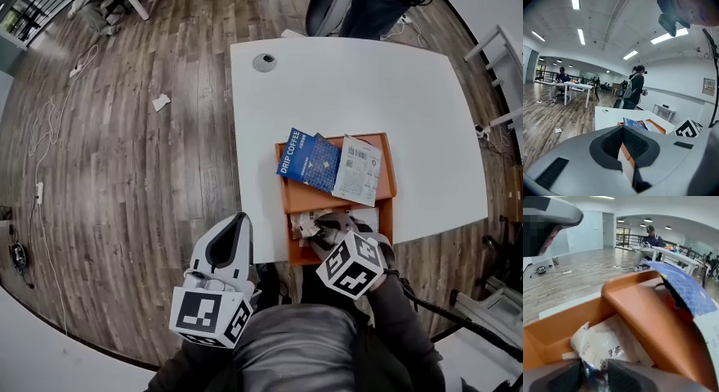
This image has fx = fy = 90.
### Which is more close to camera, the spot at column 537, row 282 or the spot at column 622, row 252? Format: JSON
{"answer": "spot at column 537, row 282"}

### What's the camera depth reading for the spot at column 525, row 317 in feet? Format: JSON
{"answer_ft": 2.7}

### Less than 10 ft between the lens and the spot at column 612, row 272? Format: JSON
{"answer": true}

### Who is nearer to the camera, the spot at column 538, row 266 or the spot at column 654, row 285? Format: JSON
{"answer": "spot at column 654, row 285"}

